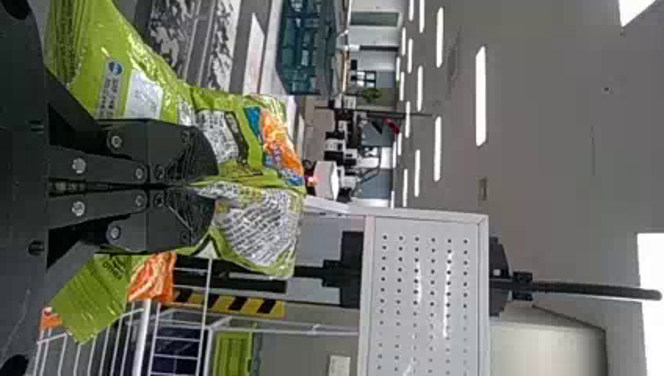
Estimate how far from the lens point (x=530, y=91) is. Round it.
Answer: 3.1 m
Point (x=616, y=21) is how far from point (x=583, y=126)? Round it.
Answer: 0.7 m
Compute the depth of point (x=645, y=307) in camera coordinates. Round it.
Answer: 1.7 m
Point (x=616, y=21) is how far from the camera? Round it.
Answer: 2.2 m
